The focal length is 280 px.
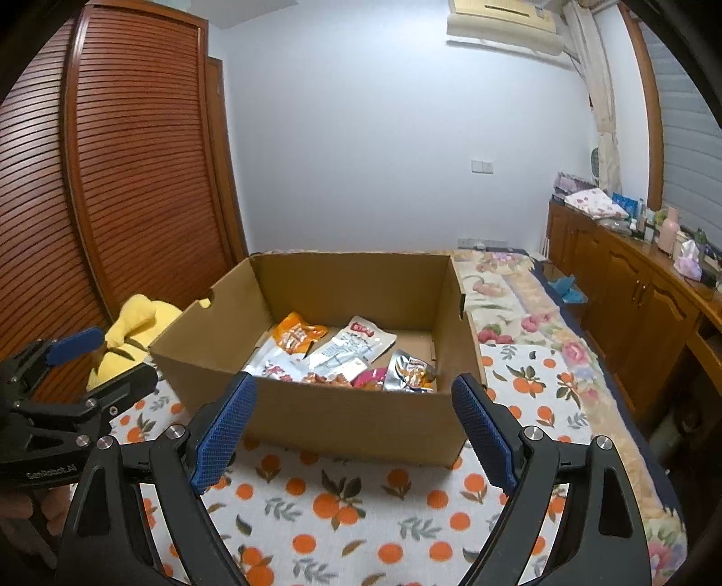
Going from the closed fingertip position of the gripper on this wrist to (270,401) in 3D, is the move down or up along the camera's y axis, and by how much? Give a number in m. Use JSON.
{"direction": "down", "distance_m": 0.045}

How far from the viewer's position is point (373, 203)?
1.999 meters

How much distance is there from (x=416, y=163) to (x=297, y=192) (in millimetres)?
935

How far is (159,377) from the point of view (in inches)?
13.88

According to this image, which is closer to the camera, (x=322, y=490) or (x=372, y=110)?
(x=322, y=490)

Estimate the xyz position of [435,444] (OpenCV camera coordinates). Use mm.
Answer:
(68, 121, 201)

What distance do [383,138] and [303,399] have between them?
197.0cm

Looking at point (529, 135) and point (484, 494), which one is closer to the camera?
point (484, 494)

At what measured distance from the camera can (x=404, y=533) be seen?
171 millimetres

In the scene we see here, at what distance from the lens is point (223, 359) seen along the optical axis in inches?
13.17

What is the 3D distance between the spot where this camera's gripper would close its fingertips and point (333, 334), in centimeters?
29.9

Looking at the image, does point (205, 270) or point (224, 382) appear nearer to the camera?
point (224, 382)

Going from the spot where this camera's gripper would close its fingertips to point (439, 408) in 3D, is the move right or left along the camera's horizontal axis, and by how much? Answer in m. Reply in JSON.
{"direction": "right", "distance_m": 0.057}

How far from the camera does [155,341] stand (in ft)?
0.762

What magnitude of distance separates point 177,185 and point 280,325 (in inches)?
35.47

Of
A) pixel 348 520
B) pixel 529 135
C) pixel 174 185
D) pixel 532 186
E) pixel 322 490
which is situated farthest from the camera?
pixel 532 186

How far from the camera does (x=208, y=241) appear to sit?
1119 millimetres

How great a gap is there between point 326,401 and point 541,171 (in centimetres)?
225.2

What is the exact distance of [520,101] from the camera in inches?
52.95

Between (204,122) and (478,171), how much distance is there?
1.769m

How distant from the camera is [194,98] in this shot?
2.736 ft

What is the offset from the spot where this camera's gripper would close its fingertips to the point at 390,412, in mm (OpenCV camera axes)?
(25, 43, 53)

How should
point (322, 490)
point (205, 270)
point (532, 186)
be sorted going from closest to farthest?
point (322, 490) → point (205, 270) → point (532, 186)

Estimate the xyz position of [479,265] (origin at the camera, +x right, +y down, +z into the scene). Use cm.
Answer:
(60.8, -16.2, 123.5)

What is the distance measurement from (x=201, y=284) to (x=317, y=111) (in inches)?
58.74

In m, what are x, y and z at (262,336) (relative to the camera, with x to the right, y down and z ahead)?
(-0.145, 0.061, 0.427)

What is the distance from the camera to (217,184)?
1105 millimetres
